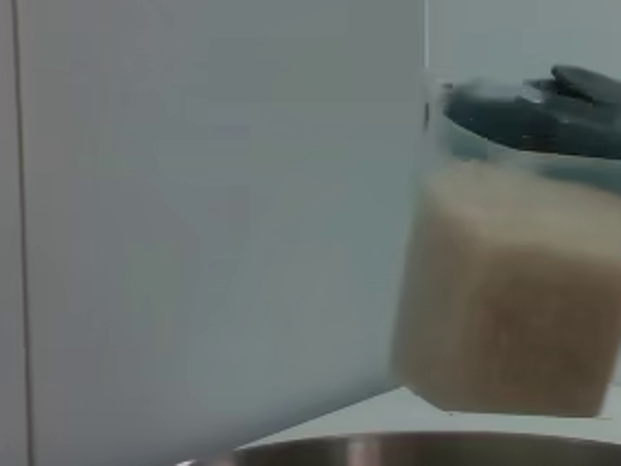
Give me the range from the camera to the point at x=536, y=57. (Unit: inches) 36.4
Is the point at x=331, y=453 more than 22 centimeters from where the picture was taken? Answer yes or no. yes
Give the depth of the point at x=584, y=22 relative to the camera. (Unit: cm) 90.5
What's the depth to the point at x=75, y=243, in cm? 68.9
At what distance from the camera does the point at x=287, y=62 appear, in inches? 32.7
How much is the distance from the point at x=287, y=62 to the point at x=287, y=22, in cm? 2.4
